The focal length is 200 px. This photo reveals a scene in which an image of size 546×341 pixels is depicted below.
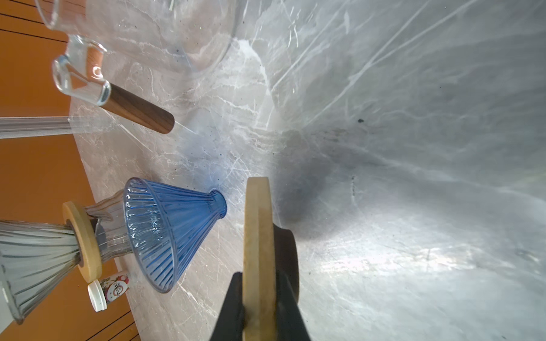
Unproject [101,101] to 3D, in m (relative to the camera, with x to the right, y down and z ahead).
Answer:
(-0.131, -0.049, 0.149)

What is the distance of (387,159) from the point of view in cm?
12.5

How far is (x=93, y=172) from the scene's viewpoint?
563mm

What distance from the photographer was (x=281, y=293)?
0.079 meters

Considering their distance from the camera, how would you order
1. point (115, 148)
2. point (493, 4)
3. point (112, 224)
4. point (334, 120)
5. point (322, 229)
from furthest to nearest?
1. point (115, 148)
2. point (112, 224)
3. point (322, 229)
4. point (334, 120)
5. point (493, 4)

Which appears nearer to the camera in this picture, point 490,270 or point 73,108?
point 490,270

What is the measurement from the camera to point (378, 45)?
0.116m

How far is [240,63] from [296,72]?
0.058 metres

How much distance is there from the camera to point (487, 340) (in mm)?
115

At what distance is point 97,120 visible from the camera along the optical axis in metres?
0.447

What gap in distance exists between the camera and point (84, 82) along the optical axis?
0.135 meters

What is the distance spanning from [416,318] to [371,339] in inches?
1.52

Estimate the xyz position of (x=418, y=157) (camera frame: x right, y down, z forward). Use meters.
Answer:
(0.080, -0.007, 0.116)

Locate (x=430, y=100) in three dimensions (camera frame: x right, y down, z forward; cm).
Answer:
(8.1, -3.4, 10.8)

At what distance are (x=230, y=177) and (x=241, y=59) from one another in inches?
4.12

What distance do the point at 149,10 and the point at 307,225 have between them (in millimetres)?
298

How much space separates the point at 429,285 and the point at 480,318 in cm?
2.3

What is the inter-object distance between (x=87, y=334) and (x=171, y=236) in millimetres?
743

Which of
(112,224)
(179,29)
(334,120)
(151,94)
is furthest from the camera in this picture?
(151,94)

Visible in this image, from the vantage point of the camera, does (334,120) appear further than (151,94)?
No

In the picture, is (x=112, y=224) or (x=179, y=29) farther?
(x=112, y=224)

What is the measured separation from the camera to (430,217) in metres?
0.118

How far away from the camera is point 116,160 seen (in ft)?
1.388
